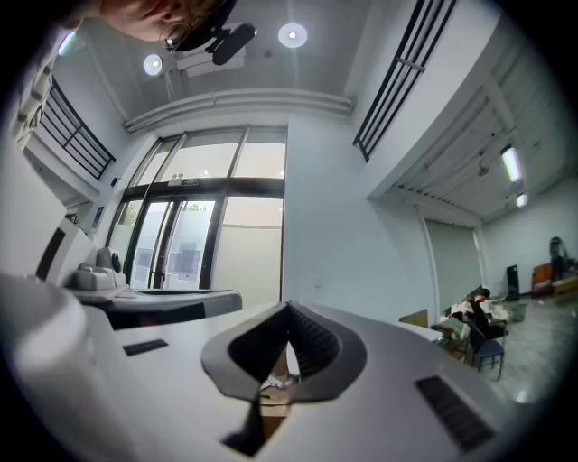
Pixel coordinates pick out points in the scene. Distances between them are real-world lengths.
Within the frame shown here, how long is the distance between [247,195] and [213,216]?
582mm

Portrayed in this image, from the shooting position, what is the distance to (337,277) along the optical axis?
138.0 centimetres

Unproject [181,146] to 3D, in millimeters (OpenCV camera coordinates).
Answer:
(-2494, -1954, 2267)

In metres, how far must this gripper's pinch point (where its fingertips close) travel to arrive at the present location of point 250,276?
1.624

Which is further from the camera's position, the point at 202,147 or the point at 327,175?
the point at 202,147

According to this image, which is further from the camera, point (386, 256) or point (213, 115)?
point (213, 115)

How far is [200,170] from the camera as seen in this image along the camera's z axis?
2013mm

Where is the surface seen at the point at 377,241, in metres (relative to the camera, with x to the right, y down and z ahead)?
(1.100, 0.108, 1.568)

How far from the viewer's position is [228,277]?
5.075 ft

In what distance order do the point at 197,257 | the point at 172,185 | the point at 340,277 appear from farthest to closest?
the point at 172,185 > the point at 197,257 > the point at 340,277

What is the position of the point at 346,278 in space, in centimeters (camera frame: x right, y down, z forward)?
(59.5, 49.5, 138.4)

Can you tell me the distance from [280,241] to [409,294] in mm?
1887

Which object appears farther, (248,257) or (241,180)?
(241,180)

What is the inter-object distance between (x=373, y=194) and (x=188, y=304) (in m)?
2.091

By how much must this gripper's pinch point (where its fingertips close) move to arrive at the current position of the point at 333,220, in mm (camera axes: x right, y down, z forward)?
(513, -201, 1484)

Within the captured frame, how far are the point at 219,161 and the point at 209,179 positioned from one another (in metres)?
0.500

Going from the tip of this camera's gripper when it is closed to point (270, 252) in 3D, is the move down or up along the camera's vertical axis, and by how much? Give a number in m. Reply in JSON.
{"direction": "down", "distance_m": 0.192}

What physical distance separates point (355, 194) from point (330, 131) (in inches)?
59.90

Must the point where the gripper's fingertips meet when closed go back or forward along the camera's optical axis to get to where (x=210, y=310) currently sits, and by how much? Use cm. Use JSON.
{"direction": "back", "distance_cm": 1.8}

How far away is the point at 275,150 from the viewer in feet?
7.510

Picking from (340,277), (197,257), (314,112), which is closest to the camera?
(340,277)

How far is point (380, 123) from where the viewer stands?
1424 mm

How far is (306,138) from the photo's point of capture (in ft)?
6.785

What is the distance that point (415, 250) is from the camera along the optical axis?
5.242 ft

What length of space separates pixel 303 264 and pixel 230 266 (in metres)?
0.915

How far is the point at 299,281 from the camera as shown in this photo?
133.0 centimetres

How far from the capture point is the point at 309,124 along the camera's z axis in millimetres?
2253
